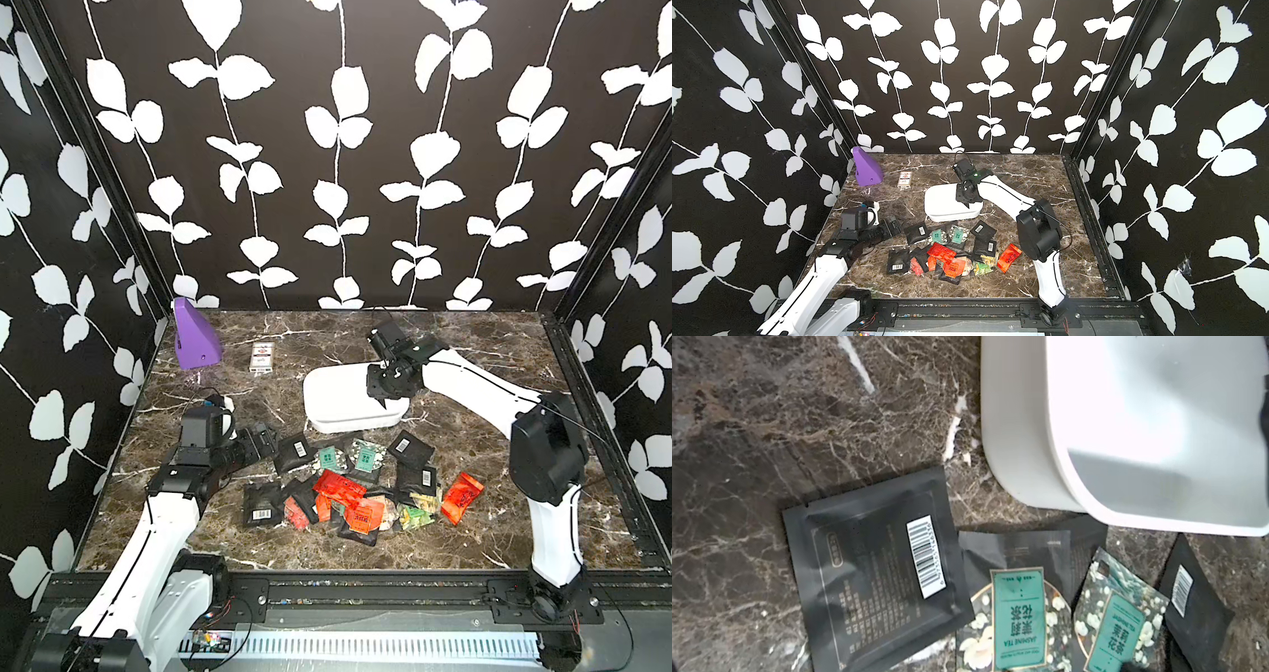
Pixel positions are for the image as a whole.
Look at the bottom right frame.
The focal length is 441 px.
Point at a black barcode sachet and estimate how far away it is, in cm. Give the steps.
Position in the image: (875, 581)
Opposite edges: (858, 488), (899, 663)
Apparent span = √((899 - 858)² + (663 - 488)²) = 180 px
Actual span ≈ 8.0 cm
Depth = focal length × actual span / apparent span = 441 × 8.0 / 180 = 19.6 cm
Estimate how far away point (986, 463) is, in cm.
25.5
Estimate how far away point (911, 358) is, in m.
0.237
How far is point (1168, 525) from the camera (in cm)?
22.9
